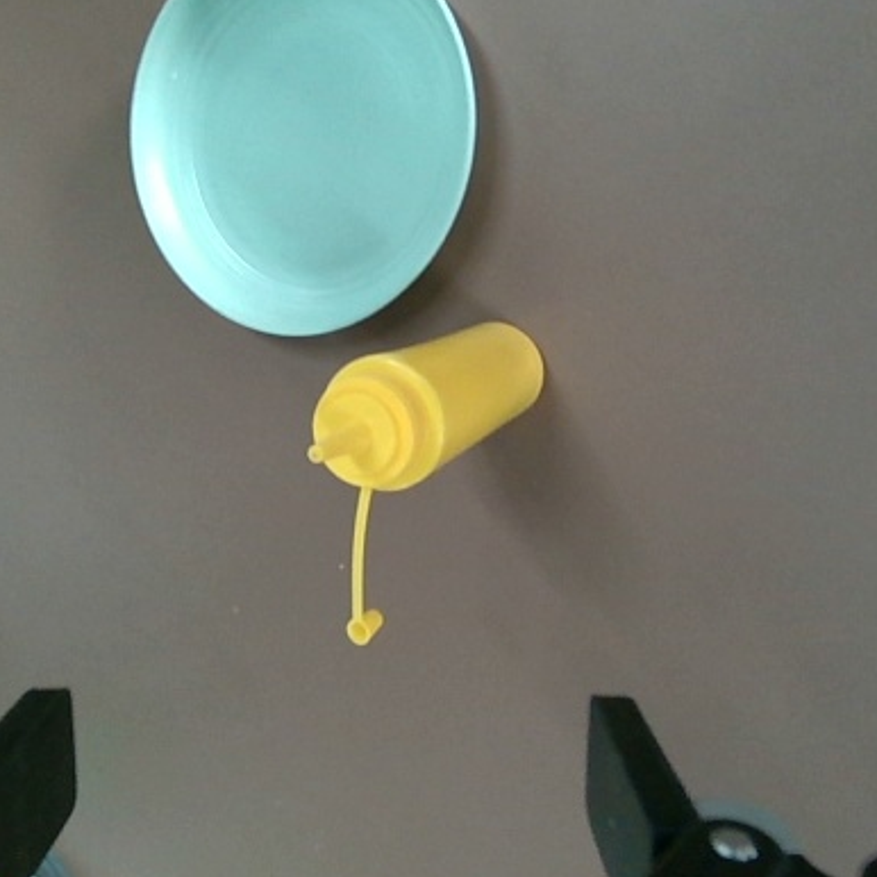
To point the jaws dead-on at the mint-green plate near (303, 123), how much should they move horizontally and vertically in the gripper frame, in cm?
To line the gripper up with the mint-green plate near (303, 123) in its own frame, it should move 3.4 centimeters to the left and 16.4 centimeters up.
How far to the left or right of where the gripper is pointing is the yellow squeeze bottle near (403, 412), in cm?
It's 1.4 centimeters to the right.
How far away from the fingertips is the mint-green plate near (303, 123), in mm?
The fingertips are 351 millimeters from the mint-green plate near (303, 123).
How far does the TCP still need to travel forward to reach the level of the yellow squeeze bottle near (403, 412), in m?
0.130 meters more.
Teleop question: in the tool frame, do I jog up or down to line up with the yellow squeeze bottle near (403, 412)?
To aim directly at the yellow squeeze bottle near (403, 412), the end effector must shift, in its own frame, up.
